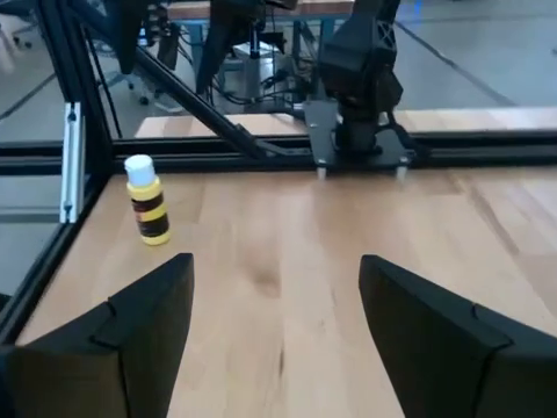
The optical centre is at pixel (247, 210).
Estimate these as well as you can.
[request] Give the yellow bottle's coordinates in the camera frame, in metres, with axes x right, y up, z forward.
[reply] (-0.100, 0.020, 0.378)
